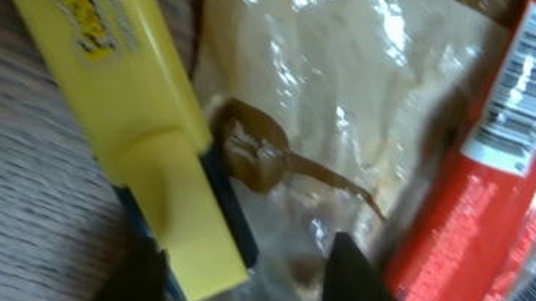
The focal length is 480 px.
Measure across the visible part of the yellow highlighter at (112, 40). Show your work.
True span: about 2.4 cm
Edges: (52, 72), (161, 16)
Apparent span = sqrt((161 - 52)^2 + (72 - 16)^2) = 123 px
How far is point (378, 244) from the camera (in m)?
0.108
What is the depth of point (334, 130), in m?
0.103
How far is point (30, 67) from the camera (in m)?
0.110
